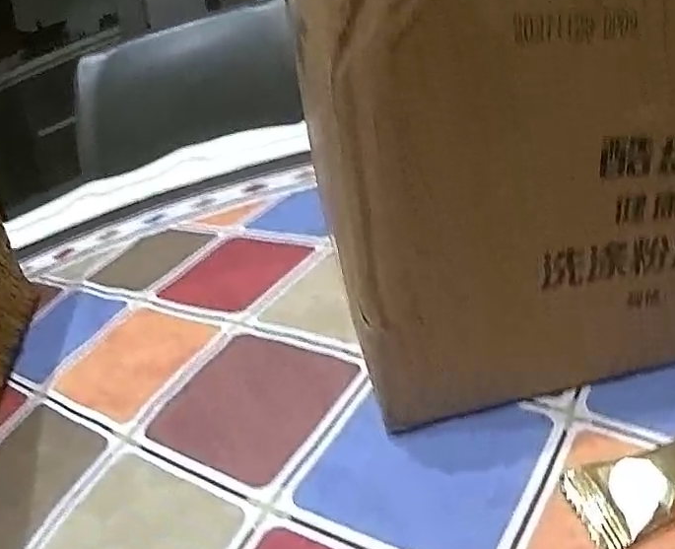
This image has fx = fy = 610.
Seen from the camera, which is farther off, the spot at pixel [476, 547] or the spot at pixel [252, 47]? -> The spot at pixel [252, 47].
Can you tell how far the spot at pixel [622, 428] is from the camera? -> Roughly 180 mm.
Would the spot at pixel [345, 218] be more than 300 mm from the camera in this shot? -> No.
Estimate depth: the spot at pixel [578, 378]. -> Roughly 193 mm.
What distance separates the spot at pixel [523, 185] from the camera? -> Roughly 153 mm.
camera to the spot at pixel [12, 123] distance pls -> Roughly 2916 mm.
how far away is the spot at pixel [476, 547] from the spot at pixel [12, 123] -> Roughly 3457 mm.
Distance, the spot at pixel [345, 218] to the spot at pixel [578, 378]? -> Roughly 100 mm.
